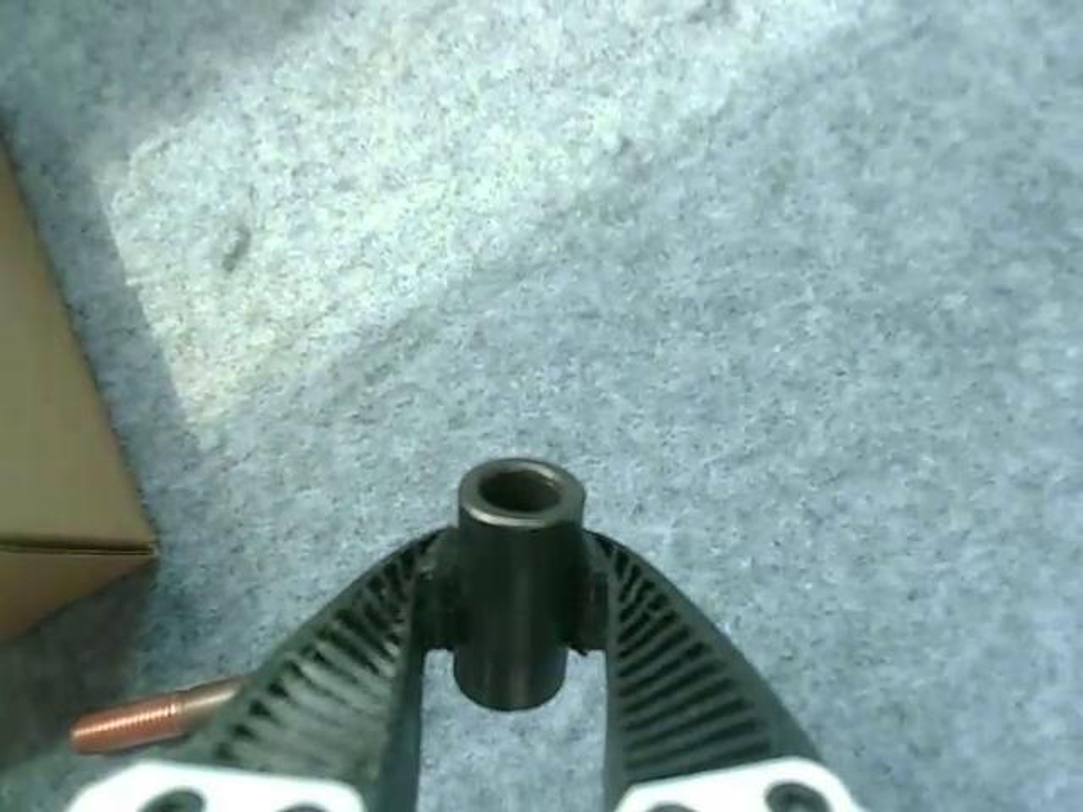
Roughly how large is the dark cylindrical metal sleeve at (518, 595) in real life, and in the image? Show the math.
True span ~ 4.0 cm
Endpoints: (517, 709), (521, 459)
Span in the image = sqrt((521 - 517)**2 + (709 - 459)**2) = 250 px
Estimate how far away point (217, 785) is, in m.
0.073
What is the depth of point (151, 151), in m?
0.206
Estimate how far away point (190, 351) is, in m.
0.193
